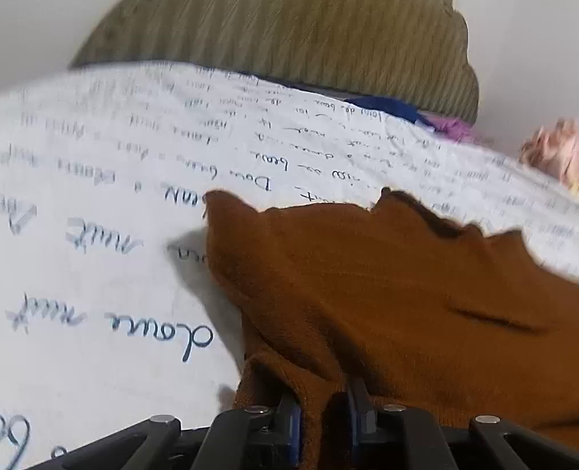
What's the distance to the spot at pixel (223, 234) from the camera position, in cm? 20.6cm
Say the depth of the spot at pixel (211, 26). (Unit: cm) 116.2cm
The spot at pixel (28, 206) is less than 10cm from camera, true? no
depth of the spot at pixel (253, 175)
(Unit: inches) 14.2in
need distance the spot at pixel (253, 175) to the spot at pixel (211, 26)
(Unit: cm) 101.1cm
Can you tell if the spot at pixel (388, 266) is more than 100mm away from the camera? yes
